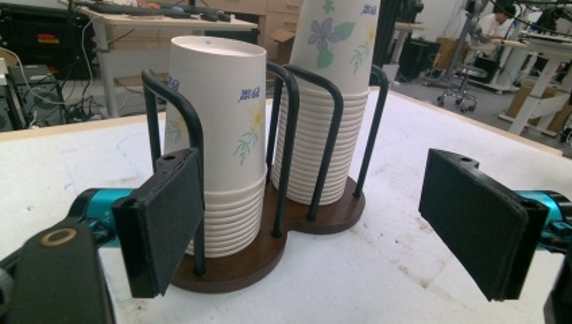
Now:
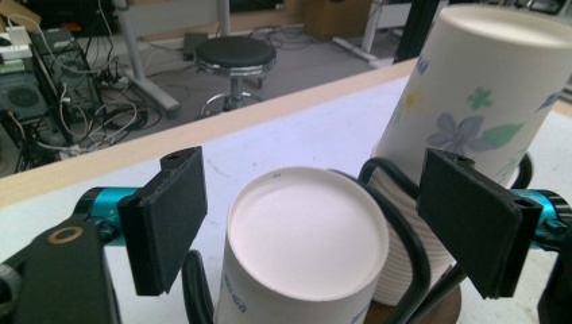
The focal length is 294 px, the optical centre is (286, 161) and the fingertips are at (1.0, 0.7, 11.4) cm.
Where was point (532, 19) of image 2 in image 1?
out of view
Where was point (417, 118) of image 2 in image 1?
[302, 30]
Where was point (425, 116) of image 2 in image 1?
[305, 27]
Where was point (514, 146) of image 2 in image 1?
[355, 40]
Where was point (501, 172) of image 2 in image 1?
[352, 60]
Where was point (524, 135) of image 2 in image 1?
[358, 32]
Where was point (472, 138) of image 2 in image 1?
[329, 33]
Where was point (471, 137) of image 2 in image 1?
[328, 32]
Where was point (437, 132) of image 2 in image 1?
[312, 34]
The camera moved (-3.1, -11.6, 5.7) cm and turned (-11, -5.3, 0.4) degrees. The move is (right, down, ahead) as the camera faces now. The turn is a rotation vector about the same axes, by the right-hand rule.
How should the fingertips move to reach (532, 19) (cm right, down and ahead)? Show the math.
Match in image 1: out of view, so can't triangulate
Depth by eye ~ 12.3 cm
Right of the camera = (x - centre x) * depth / focal length = (532 - 286) * 12.3 / 294 = 10.3 cm
Down from the camera = (y - centre y) * depth / focal length = (19 - 161) * 12.3 / 294 = -5.9 cm
From the fingertips = (right, down, depth) - fingertips = (10.3, -5.9, 12.3) - (1.0, 0.7, 11.4) = (9.3, -6.6, 0.9) cm
Between the fingers? no
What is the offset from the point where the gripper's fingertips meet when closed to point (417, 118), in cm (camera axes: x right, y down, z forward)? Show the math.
Match in image 1: (302, 30)
Lens distortion: small
With the camera's turn undone = (302, 30) rotated by (11, 5.3, -0.4) degrees = (332, -47)
Shift in y = -47 - 118 = -165 px
Pixels from centre = -47 - 161 = -208 px
Depth = (focal length * move down - pixels from centre * move ahead) / shift = (294 * (-11.6) - (-208) * 5.7) / (-165) = (-3410.4 - (-1185.6)) / (-165) = -2224.8 / (-165) = 13.5 cm
Right of the camera = (x - centre x) * depth / focal length = (417 - 286) * 13.5 / 294 = 6.0 cm
Down from the camera = (y - centre y) * depth / focal length = (118 - 161) * 13.5 / 294 = -2.0 cm
From the fingertips = (right, down, depth) - fingertips = (6.0, -2.0, 13.5) - (1.0, 0.7, 11.4) = (5.0, -2.7, 2.1) cm
Between the fingers? no
